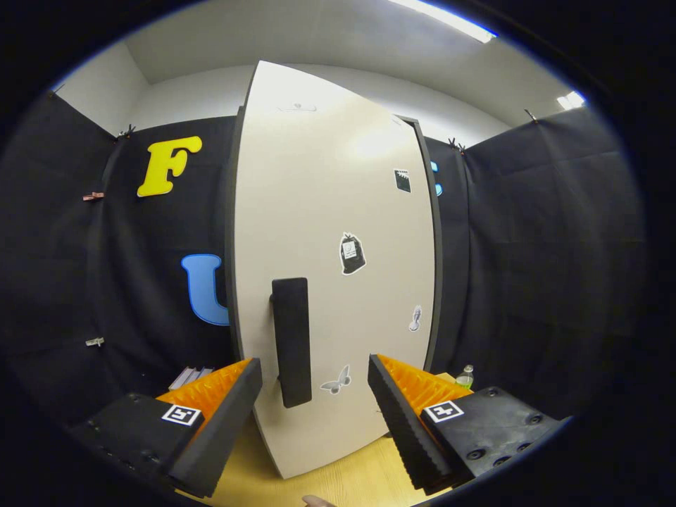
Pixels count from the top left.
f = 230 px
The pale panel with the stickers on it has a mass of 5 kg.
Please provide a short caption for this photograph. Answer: A wide-angle gripper view of a pale door-like panel decorated with stickers in front of black curtains.
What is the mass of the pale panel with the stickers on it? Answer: The pale panel has a mass of 5 kg.
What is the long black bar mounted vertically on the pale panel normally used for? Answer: Pulling a door open
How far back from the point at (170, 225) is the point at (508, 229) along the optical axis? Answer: 21.5 centimetres
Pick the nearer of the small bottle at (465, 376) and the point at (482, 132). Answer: the small bottle at (465, 376)
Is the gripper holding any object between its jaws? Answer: No, the gripper does not appear to be holding anything.
